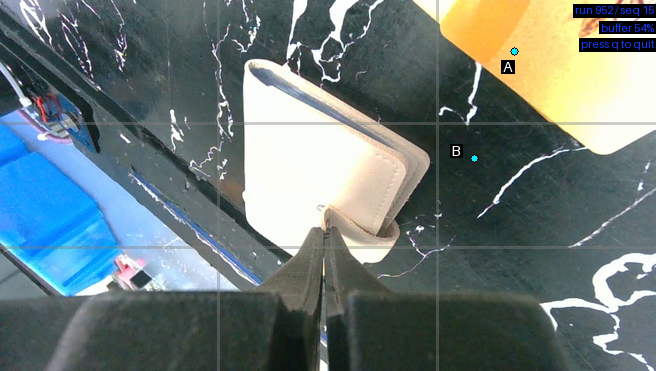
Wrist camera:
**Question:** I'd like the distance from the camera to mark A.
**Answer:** Judging by eye, mark A is 0.081 metres from the camera.

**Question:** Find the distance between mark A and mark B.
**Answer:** As the crow flies, mark A to mark B is 0.038 metres.

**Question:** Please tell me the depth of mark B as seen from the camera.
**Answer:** The camera is separated from mark B by 0.111 metres.

